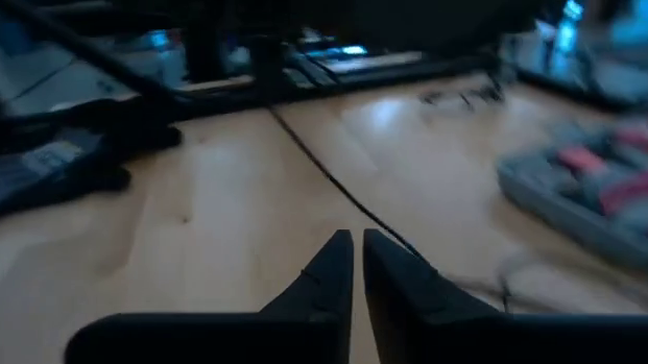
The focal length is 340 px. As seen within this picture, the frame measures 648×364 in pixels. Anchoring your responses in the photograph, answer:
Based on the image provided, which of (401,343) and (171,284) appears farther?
(171,284)

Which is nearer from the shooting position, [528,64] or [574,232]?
[574,232]

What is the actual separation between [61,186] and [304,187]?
0.748 feet

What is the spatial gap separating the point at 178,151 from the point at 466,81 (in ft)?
1.412

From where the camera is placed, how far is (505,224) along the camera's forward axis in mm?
245

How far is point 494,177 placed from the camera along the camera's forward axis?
0.299 meters

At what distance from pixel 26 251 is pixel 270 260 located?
19.3 centimetres

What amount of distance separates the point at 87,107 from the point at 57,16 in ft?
1.517

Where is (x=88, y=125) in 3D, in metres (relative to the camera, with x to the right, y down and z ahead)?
(-0.262, -0.062, 0.372)

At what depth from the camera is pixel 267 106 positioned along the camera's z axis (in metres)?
0.493

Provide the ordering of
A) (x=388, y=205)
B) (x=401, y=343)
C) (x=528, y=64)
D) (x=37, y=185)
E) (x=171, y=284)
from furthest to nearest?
(x=528, y=64) > (x=37, y=185) > (x=388, y=205) > (x=171, y=284) > (x=401, y=343)

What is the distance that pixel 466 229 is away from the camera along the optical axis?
0.800 feet

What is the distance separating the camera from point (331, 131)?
0.405m

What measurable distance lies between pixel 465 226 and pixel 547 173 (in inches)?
3.40

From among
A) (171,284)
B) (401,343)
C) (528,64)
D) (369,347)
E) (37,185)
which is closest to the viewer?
(401,343)

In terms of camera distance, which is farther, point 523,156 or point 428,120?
point 428,120

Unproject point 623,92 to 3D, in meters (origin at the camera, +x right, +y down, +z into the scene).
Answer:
(0.355, -0.106, 0.398)

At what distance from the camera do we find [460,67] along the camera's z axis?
54.6 cm

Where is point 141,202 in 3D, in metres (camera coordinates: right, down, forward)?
(-0.165, 0.019, 0.303)

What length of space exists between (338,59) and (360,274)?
1.530 feet

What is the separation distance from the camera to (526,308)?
186mm

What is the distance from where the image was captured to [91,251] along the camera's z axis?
250mm

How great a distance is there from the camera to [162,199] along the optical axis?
30.4 centimetres
